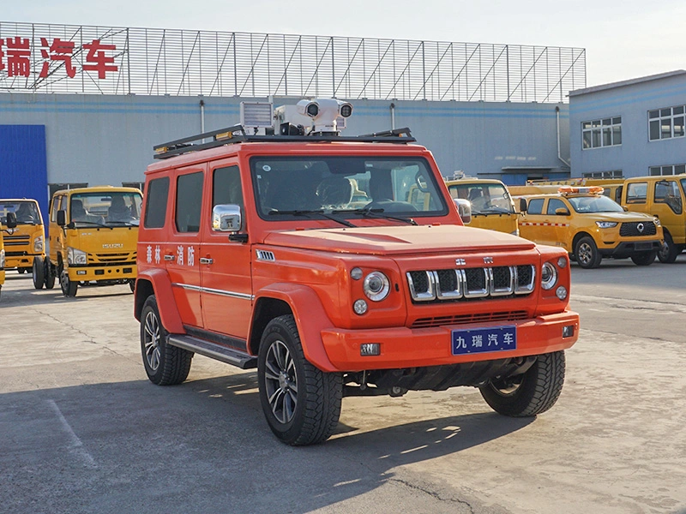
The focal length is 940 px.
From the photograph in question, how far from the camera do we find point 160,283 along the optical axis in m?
8.58

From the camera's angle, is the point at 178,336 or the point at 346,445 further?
the point at 178,336

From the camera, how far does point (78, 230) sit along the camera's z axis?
1814cm

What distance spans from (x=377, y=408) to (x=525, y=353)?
5.71ft

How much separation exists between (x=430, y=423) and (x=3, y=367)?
17.3 ft

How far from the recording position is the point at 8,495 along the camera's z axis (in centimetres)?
528

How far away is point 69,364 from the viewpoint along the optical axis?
32.8 ft

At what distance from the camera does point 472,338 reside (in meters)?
5.80

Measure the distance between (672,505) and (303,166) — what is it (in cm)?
375

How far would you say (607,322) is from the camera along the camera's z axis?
12.0 meters

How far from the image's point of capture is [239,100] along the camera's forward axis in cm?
4316

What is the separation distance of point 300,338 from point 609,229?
1664 centimetres

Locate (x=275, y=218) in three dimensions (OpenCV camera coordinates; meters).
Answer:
(-0.50, -0.29, 6.98)

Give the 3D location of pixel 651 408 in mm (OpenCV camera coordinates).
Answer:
(2284, 1121, 7000)

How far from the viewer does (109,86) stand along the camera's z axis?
4172 cm

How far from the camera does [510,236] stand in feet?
21.6

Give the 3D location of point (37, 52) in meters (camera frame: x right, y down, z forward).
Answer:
(-12.91, -8.64, 39.91)

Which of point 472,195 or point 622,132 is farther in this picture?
point 622,132

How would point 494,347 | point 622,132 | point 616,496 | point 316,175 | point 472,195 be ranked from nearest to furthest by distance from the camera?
point 616,496, point 494,347, point 316,175, point 472,195, point 622,132

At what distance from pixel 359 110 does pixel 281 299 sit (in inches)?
1600

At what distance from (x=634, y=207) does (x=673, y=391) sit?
17292mm

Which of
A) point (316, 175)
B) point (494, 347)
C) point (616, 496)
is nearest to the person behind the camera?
point (616, 496)

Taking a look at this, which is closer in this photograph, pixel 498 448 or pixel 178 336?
pixel 498 448
